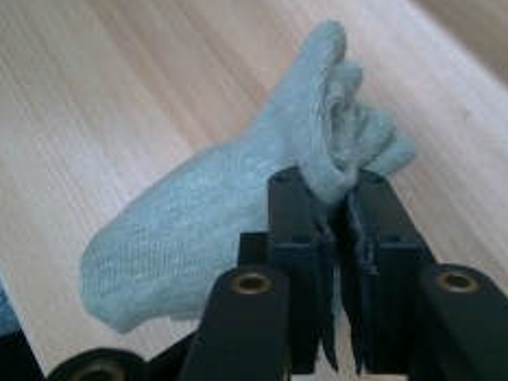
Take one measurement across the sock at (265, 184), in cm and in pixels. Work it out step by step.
Real size ≈ 7.2 cm
Opposite edges: (113, 327), (355, 101)
Apparent size = √((355 − 113)² + (327 − 101)²) = 331 px
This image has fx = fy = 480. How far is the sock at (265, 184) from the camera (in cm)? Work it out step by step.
Depth = focal length × real size / apparent size = 480 × 7.2 / 331 = 10.4 cm
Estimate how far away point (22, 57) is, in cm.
19.0
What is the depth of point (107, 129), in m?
0.173
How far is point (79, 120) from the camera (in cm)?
17.7
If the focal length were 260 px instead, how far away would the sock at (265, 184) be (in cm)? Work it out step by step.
Depth = focal length × real size / apparent size = 260 × 7.2 / 331 = 5.7 cm
